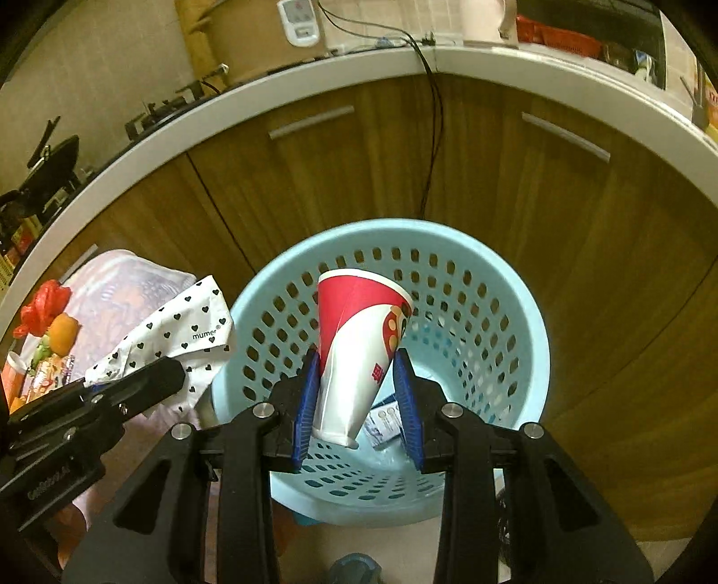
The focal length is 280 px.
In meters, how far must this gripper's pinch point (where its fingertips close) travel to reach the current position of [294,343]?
0.205

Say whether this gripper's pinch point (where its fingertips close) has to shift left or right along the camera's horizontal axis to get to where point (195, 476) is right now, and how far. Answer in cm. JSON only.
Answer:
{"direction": "left", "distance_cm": 4.6}

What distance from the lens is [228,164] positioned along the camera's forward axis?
1.195 ft

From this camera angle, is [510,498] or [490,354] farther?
[490,354]

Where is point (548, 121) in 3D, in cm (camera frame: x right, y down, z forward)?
(24.9, -22.5, 24.6)

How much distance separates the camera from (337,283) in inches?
4.87

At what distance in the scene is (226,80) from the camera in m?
0.410

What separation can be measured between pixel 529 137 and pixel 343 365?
1.323 feet

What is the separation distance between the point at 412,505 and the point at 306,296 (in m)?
0.236

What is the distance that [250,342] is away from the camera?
0.245 m

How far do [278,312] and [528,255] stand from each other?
418 millimetres

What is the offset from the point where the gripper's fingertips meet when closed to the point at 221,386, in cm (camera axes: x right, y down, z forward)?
(-11.2, 3.9, 6.5)

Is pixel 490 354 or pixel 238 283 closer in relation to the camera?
pixel 490 354

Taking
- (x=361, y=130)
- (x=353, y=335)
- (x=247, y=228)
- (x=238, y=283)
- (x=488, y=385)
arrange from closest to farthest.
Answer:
(x=353, y=335), (x=488, y=385), (x=361, y=130), (x=247, y=228), (x=238, y=283)

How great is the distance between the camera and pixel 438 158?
19.50 inches

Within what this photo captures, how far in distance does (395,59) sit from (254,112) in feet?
0.794

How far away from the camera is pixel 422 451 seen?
6.5 cm

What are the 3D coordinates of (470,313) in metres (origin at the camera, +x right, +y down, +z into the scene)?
(0.117, 0.022, 0.274)

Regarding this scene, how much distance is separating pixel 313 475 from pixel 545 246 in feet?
1.464

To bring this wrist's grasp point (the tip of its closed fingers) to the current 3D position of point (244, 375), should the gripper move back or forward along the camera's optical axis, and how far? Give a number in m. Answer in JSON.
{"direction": "forward", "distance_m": 0.098}

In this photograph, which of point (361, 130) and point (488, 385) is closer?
point (488, 385)

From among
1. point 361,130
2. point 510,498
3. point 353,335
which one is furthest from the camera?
point 361,130

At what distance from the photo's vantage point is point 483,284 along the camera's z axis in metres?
0.238

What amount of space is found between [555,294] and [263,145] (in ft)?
1.767

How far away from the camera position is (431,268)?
28.6 centimetres

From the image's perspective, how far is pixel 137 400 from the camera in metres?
0.085

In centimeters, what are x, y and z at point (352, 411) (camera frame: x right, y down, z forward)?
(-0.2, 4.3, 9.3)
